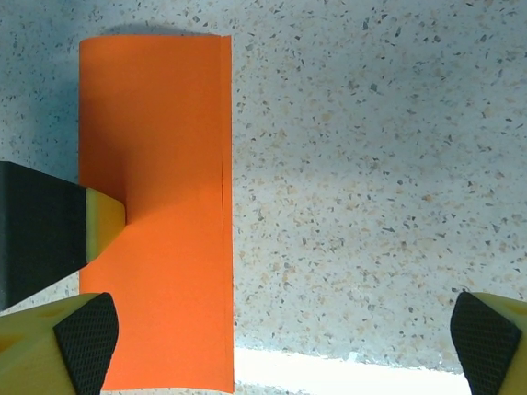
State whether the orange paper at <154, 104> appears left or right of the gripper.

left

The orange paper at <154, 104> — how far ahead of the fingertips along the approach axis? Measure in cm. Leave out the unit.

14.1

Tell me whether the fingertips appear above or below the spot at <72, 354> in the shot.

above

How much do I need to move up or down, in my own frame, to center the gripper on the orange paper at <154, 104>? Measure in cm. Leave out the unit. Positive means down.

-1.7

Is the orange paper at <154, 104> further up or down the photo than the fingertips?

up

